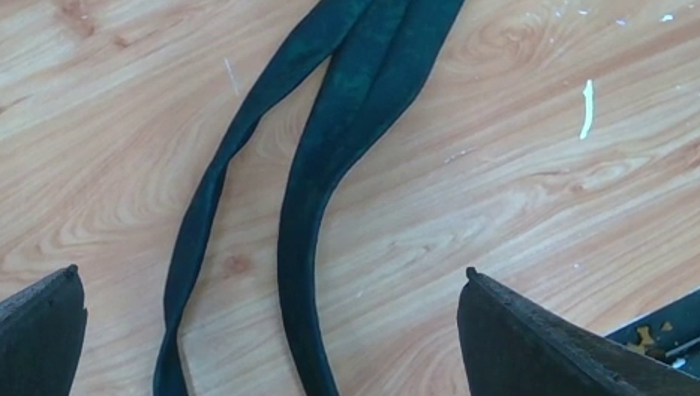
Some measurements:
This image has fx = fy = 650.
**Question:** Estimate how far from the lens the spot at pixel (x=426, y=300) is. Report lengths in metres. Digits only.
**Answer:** 0.345

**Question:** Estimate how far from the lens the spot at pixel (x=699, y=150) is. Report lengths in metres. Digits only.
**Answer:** 0.371

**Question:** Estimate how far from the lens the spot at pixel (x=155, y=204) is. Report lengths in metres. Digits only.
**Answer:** 0.340

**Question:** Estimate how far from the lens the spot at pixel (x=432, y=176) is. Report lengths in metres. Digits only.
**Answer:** 0.356

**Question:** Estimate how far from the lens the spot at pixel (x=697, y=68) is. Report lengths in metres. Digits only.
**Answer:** 0.379

